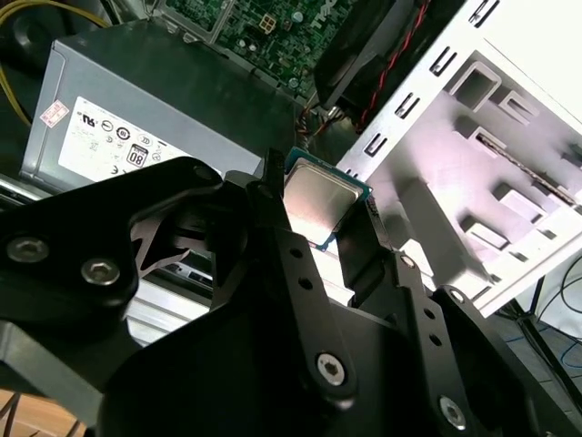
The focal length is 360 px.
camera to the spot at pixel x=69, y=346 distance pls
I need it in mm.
60
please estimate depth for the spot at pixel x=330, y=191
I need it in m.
0.144
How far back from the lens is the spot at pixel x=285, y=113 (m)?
0.277
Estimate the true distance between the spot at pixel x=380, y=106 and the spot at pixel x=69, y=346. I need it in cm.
15.1
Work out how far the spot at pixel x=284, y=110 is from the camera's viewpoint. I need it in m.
0.281
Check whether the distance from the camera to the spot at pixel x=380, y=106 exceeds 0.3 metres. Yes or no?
no
